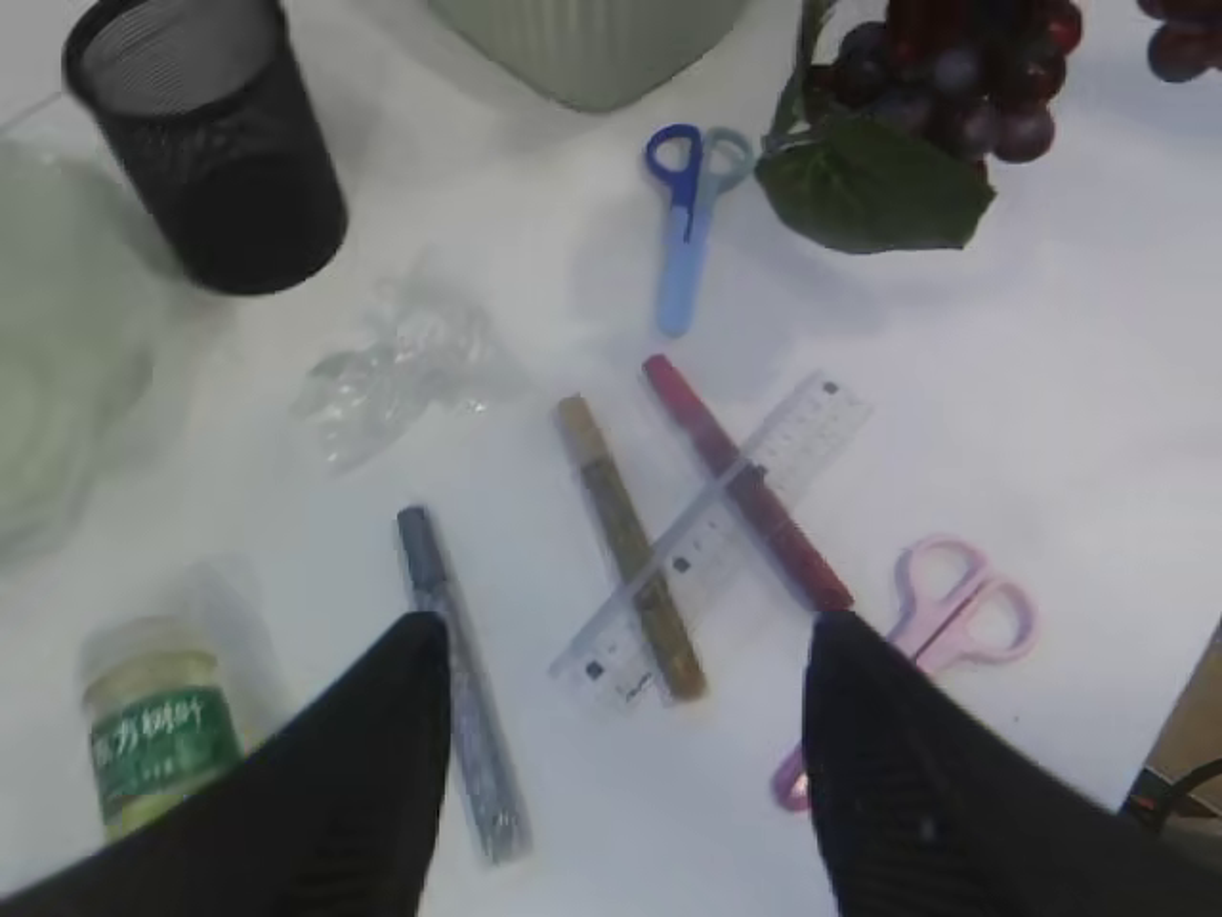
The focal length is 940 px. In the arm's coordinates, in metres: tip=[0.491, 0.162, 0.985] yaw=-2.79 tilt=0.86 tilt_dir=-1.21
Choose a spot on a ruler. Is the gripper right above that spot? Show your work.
Ruler: at (718, 526)
Going straight down, the gripper lands at: (623, 836)
Error right in the picture ≈ 0.037 m
Error up in the picture ≈ 0.110 m
Picture right, in the arm's axes = (cos(yaw), sin(yaw)) = (cos(-2.79), sin(-2.79)) = (-0.939, -0.344)
Picture up, in the arm's axes = (-sin(yaw), cos(yaw)) = (0.344, -0.939)
Move = error right × picture right + error up × picture up = 0.037 × (-0.939, -0.344) + 0.110 × (0.344, -0.939) = (0.003, -0.116) m
Target = tip + move = (0.491, 0.162) + (0.003, -0.116) = (0.494, 0.046) m
Distance to move = √(0.003² + (-0.116)²) = 0.116 m
Lined up (within 0.02 m)? 0.116 ≥ 0.02, so no
